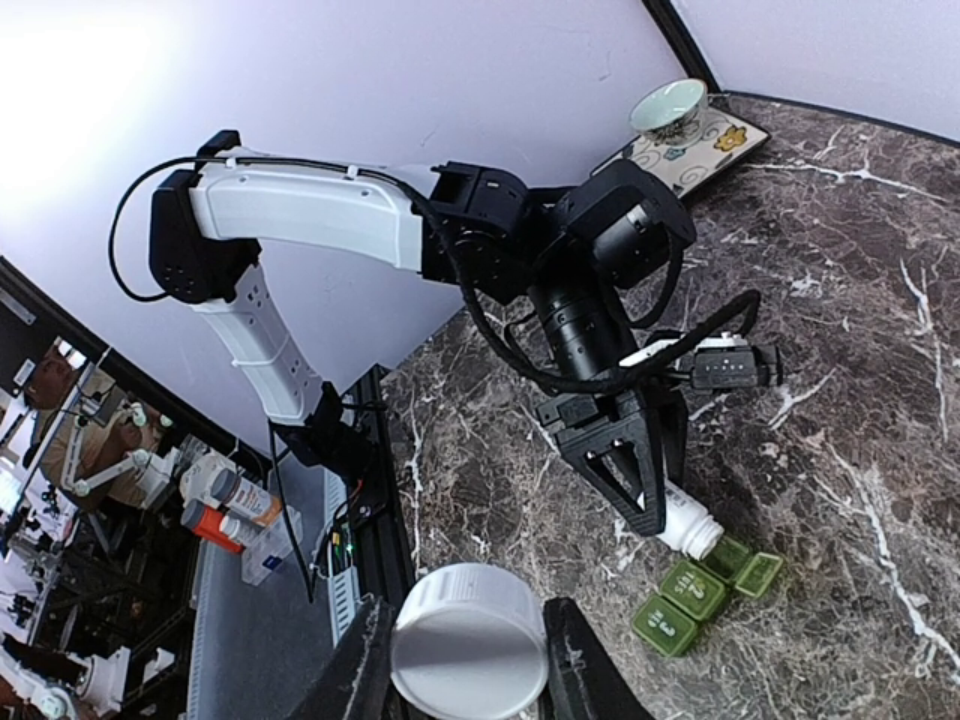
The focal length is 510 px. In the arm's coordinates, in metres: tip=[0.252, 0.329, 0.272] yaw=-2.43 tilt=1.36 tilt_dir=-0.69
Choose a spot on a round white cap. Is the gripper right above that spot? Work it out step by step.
Round white cap: pixel (468, 653)
Going straight down, the gripper lands at: (467, 622)
Error right in the picture: about 0.007 m
Error up in the picture: about -0.010 m
Picture right, in the arm's axes = (cos(yaw), sin(yaw)) = (cos(-2.43), sin(-2.43)) = (-0.757, -0.653)
Picture up, in the arm's axes = (-sin(yaw), cos(yaw)) = (0.653, -0.757)
Move = error right * picture right + error up * picture up = 0.007 * (-0.757, -0.653) + (-0.010) * (0.653, -0.757) = (-0.012, 0.003) m
Target = tip + move = (0.252, 0.329) + (-0.012, 0.003) = (0.240, 0.332) m
Length of the move = sqrt((-0.012)^2 + 0.003^2) = 0.012 m
Lined up (within 0.02 m)? 0.012 < 0.02, so yes
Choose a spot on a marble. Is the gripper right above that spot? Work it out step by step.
Marble: pixel (831, 468)
Going straight down, the gripper lands at: (467, 622)
Error right in the picture: about 0.108 m
Error up in the picture: about 0.130 m
Picture right, in the arm's axes = (cos(yaw), sin(yaw)) = (cos(-2.43), sin(-2.43)) = (-0.757, -0.653)
Picture up, in the arm's axes = (-sin(yaw), cos(yaw)) = (0.653, -0.757)
Move = error right * picture right + error up * picture up = 0.108 * (-0.757, -0.653) + 0.130 * (0.653, -0.757) = (0.003, -0.169) m
Target = tip + move = (0.252, 0.329) + (0.003, -0.169) = (0.255, 0.160) m
Length of the move = sqrt(0.003^2 + (-0.169)^2) = 0.169 m
Lined up (within 0.02 m)? 0.169 >= 0.02, so no
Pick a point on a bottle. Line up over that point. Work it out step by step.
Bottle: pixel (692, 531)
Going straight down, the gripper lands at: (467, 622)
Error right in the picture: about 0.008 m
Error up in the picture: about 0.106 m
Picture right, in the arm's axes = (cos(yaw), sin(yaw)) = (cos(-2.43), sin(-2.43)) = (-0.757, -0.653)
Picture up, in the arm's axes = (-sin(yaw), cos(yaw)) = (0.653, -0.757)
Move = error right * picture right + error up * picture up = 0.008 * (-0.757, -0.653) + 0.106 * (0.653, -0.757) = (0.063, -0.085) m
Target = tip + move = (0.252, 0.329) + (0.063, -0.085) = (0.315, 0.244) m
Length of the move = sqrt(0.063^2 + (-0.085)^2) = 0.106 m
Lined up before moving (within 0.02 m)? 0.106 >= 0.02, so no
